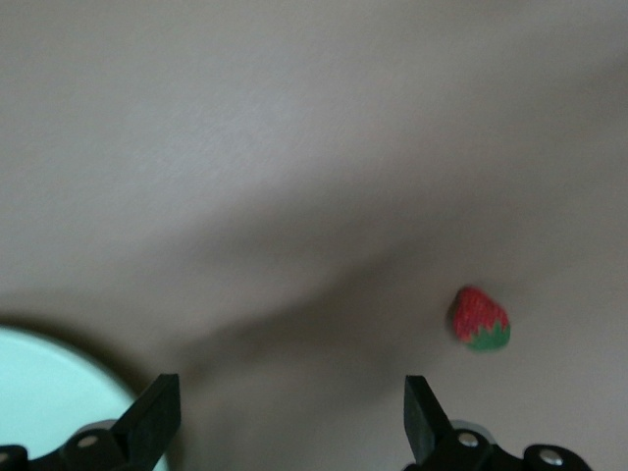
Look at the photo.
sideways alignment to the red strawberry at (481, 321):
right by 105 millimeters
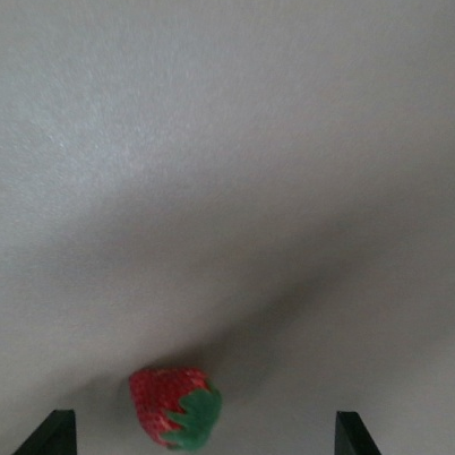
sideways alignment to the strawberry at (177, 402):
left by 11 millimeters
